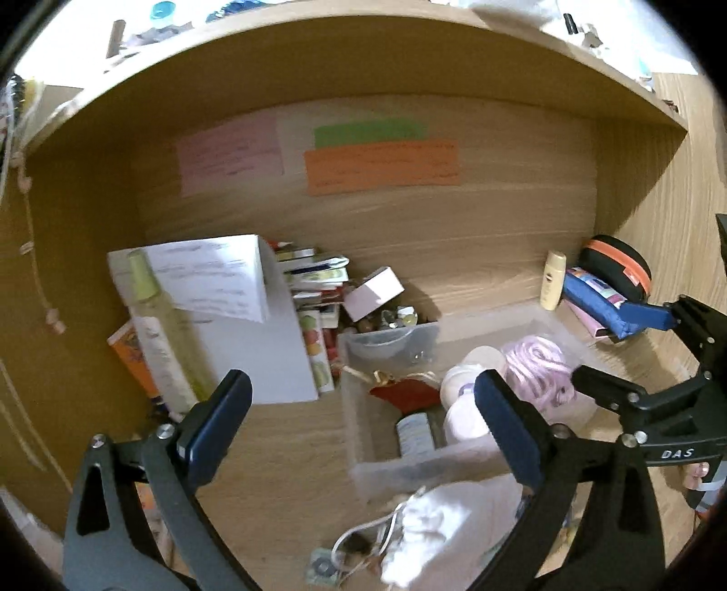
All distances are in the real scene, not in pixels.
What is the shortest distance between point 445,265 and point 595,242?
29.2 cm

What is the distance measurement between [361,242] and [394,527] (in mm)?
332

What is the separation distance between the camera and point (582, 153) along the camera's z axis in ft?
1.118

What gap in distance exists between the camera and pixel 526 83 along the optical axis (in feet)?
0.700

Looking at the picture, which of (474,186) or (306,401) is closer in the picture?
(306,401)

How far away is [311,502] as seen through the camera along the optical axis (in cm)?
19.7

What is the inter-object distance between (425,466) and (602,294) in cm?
38.1

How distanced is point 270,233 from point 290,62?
222 millimetres

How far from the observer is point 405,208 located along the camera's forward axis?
365 millimetres

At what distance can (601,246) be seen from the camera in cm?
34.4

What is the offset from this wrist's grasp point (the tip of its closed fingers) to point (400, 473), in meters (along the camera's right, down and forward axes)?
(0.027, 0.091, 0.036)

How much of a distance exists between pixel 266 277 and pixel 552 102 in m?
0.453

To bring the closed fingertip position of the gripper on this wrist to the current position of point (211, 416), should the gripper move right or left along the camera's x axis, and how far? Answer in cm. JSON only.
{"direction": "left", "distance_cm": 4.8}

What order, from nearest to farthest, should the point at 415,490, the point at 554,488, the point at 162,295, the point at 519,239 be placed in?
the point at 554,488 → the point at 415,490 → the point at 162,295 → the point at 519,239

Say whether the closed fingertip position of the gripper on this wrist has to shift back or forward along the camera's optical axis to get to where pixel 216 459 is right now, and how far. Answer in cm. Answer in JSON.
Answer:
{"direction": "back", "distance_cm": 6.2}

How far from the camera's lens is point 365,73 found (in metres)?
0.226

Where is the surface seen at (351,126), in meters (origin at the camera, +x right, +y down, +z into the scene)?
(-0.015, -0.212, 0.308)

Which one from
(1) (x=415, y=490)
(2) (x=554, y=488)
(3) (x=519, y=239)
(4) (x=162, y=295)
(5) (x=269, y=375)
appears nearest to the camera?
(2) (x=554, y=488)

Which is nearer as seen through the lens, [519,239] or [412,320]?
[412,320]

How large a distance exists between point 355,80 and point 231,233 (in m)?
0.251

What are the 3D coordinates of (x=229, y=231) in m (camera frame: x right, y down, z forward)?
(-0.182, -0.086, 0.344)

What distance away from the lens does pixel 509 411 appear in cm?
7.7

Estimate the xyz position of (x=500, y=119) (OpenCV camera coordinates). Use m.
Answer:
(0.201, -0.255, 0.315)

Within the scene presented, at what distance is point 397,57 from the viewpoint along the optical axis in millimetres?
192

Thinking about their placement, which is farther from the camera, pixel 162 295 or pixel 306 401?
pixel 306 401

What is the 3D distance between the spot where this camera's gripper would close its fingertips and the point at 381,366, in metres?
0.209

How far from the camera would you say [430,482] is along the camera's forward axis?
193 mm
